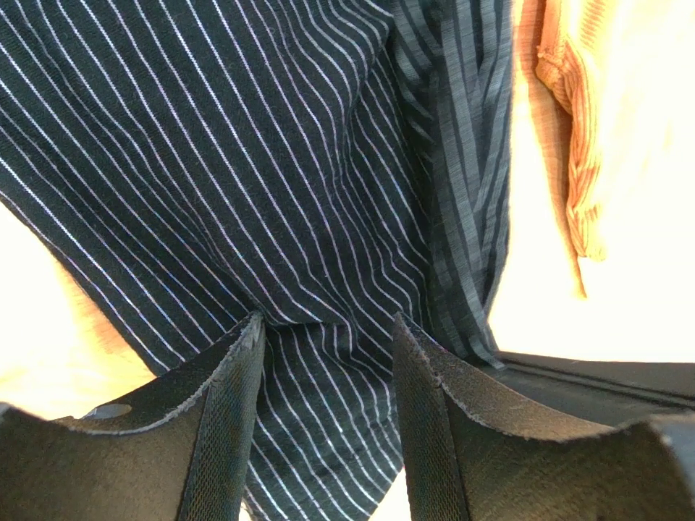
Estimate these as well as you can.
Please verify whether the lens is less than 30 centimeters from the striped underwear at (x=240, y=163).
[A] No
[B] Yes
[B]
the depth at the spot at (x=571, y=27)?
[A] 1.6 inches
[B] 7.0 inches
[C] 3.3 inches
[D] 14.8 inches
[B]
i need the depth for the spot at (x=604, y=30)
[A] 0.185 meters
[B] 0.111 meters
[A]
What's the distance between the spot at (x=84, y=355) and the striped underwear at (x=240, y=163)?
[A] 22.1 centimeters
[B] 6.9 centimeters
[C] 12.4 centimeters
[B]
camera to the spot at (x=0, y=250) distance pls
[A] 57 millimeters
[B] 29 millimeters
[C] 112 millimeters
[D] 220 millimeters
[C]
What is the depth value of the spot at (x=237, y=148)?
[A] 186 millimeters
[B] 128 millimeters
[B]
